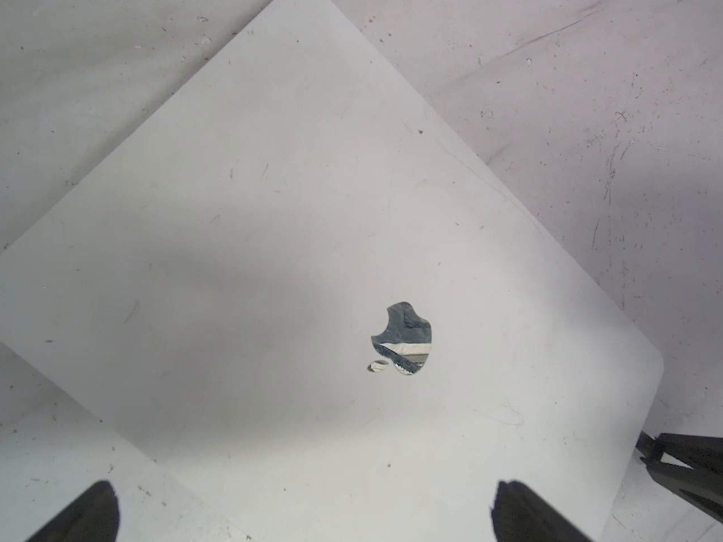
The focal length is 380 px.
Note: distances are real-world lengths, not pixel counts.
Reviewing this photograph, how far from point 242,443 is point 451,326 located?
11.4 cm

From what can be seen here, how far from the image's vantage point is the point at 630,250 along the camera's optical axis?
28.6 cm

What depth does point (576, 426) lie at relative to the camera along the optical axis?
22.3cm

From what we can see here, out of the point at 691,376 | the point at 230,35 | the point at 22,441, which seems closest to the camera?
the point at 22,441

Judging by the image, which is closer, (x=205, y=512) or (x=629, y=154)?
(x=205, y=512)

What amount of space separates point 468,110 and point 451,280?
0.351ft

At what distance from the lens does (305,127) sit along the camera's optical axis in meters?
0.198

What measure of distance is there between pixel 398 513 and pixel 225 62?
219mm

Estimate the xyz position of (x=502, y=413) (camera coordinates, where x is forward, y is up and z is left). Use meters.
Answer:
(0.204, -0.069, -0.071)

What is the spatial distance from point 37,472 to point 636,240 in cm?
36.3

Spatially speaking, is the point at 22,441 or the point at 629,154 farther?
the point at 629,154

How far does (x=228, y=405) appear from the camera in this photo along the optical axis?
152mm

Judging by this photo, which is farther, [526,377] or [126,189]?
[526,377]

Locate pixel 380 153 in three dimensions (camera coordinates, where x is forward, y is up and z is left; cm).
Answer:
(21.3, 5.9, -0.8)

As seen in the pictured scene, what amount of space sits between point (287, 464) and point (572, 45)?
0.321m

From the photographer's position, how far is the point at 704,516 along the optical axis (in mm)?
271

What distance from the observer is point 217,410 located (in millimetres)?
150

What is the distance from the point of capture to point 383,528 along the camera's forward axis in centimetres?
16.9

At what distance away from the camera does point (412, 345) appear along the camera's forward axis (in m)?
0.190

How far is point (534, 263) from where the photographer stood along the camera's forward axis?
230 millimetres

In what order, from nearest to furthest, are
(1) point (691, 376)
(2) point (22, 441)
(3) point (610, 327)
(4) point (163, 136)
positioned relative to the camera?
(2) point (22, 441) < (4) point (163, 136) < (3) point (610, 327) < (1) point (691, 376)

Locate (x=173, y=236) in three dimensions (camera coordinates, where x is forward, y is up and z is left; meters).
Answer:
(0.162, 0.014, 0.085)
